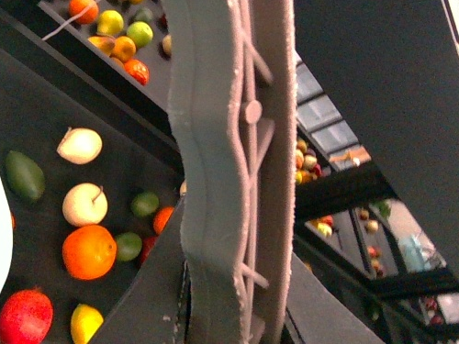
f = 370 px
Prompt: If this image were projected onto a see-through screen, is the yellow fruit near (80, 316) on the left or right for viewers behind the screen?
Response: right

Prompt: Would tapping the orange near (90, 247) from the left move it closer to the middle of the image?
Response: yes

